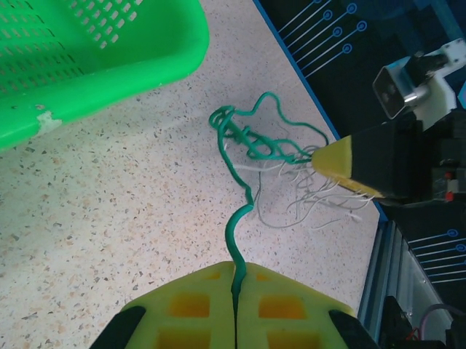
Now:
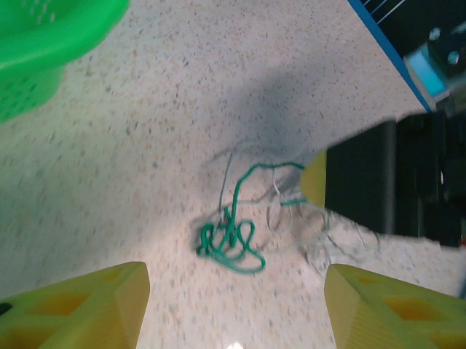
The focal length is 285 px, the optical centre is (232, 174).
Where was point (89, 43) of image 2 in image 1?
[194, 68]
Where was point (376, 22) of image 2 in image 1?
[304, 76]
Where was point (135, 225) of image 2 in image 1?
[167, 209]
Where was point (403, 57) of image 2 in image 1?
[322, 104]
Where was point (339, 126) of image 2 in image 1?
[290, 149]
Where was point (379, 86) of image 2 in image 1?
[311, 123]
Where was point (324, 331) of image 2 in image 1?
hidden
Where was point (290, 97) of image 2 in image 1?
[258, 124]
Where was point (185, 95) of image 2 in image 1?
[191, 112]
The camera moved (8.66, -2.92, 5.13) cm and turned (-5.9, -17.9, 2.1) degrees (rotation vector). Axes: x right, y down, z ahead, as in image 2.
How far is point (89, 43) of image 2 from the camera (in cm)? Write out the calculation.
Same point in image 1: (194, 68)
Lens distortion: small
Without the rotation = (194, 68) rotated by (5.9, 17.9, -2.1) degrees = (280, 32)
Shift in x = 280 - 89 = 191 px
Pixels from centre = 280 - 232 = 48 px
Depth = (focal length × move right - pixels from centre × move ahead) / shift = (285 × 8.66 - 48 × 5.13) / 191 = (2468.1 - 246.24) / 191 = 2221.86 / 191 = 11.6 cm
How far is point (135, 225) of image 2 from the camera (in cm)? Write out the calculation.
Same point in image 1: (167, 209)
Lens distortion: small
Without the rotation = (167, 209) rotated by (5.9, 17.9, -2.1) degrees = (258, 180)
Shift in x = 258 - 135 = 123 px
Pixels from centre = 258 - 232 = 26 px
Depth = (focal length × move right - pixels from centre × move ahead) / shift = (285 × 8.66 - 26 × 5.13) / 123 = (2468.1 - 133.38) / 123 = 2334.72 / 123 = 19.0 cm
